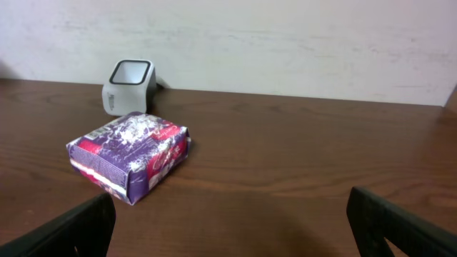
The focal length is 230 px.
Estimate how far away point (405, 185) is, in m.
0.341
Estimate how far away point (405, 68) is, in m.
0.553
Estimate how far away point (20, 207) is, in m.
0.280
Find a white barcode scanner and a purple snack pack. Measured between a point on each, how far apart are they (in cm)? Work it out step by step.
White barcode scanner: at (129, 89), depth ≈ 45.2 cm
Purple snack pack: at (127, 153), depth ≈ 28.8 cm
Difference across the image ≈ 12.6 cm
Depth difference = 45.2 - 28.8 = 16.4 cm
Total distance = √(difference across the image² + depth difference²) = √(12.6² + 16.4²) = 20.7 cm
